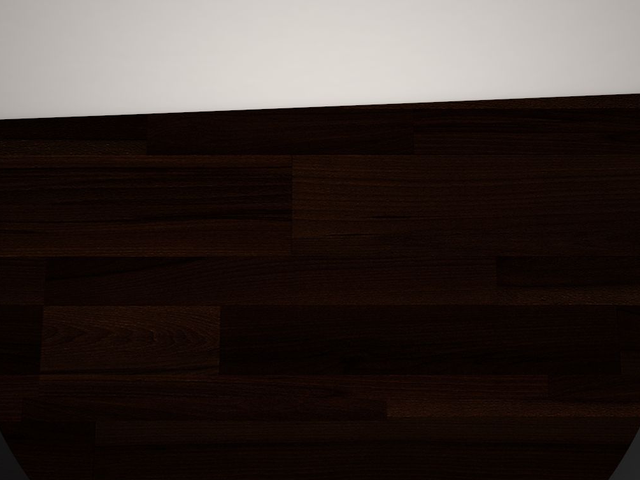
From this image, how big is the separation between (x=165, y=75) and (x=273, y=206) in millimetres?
204

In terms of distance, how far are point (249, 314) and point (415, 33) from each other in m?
0.30

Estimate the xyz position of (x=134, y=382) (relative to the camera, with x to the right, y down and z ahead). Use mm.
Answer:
(-153, 116, 477)

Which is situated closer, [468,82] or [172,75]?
[172,75]

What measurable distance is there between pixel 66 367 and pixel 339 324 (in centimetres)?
23

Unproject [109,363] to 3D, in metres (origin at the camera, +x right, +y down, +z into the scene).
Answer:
(-0.17, 0.10, 0.48)

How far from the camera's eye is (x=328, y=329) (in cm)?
48

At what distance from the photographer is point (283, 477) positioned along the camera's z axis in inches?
18.8

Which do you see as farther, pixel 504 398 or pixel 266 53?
pixel 504 398

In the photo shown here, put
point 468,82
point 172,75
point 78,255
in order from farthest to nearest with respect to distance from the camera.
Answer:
1. point 78,255
2. point 468,82
3. point 172,75

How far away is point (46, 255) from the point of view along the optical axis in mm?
476

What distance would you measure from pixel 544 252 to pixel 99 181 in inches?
15.1

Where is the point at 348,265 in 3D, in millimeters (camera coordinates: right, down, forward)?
(24, 21, 477)

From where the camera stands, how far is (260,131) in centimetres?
48

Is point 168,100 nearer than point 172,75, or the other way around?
point 172,75

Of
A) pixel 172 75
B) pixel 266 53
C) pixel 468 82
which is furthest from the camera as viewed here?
pixel 468 82

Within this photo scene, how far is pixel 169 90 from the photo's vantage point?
1.03ft

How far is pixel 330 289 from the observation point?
477 mm

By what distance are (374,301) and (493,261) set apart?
0.35ft

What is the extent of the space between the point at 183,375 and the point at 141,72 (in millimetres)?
279

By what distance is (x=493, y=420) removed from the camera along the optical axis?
478 mm

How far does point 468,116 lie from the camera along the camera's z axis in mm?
477

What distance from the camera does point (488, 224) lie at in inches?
18.8
